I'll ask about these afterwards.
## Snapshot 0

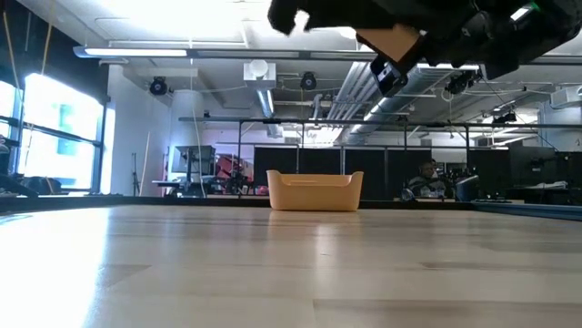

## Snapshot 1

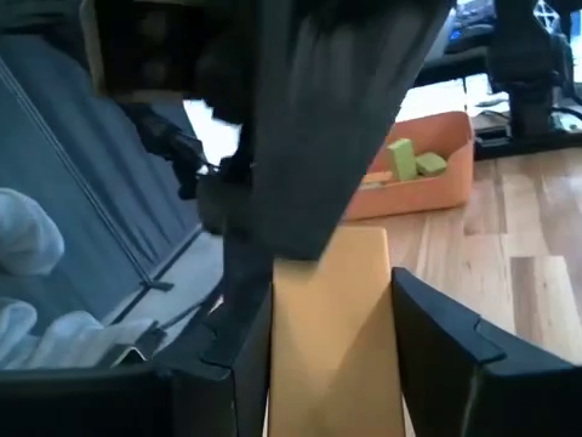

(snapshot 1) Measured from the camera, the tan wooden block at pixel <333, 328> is 4 in away.
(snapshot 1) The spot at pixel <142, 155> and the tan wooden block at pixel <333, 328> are 97 in apart.
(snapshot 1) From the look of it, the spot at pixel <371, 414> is 3 in from the camera.
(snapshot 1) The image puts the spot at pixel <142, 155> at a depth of 93 in.
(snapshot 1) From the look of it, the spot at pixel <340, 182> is 3 in from the camera.
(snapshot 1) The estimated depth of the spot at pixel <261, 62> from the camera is 3 in.
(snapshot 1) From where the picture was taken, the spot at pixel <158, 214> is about 96 in away.
